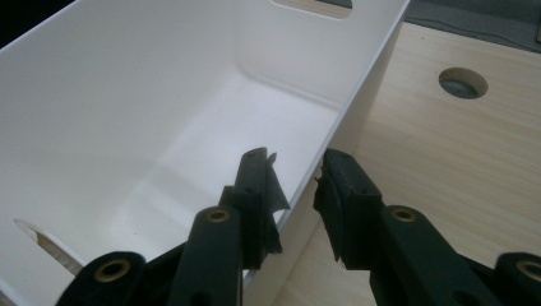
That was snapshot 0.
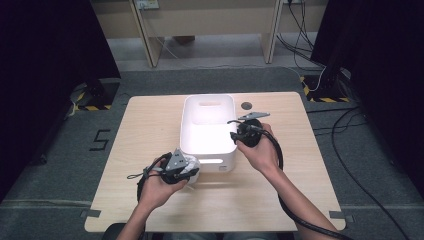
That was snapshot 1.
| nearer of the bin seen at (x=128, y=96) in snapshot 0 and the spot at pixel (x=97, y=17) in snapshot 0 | the spot at pixel (x=97, y=17) in snapshot 0 |
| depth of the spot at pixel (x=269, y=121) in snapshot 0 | 29cm |
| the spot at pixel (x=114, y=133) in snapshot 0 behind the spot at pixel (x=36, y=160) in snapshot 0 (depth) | 4cm |
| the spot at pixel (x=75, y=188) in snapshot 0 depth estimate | 23cm |
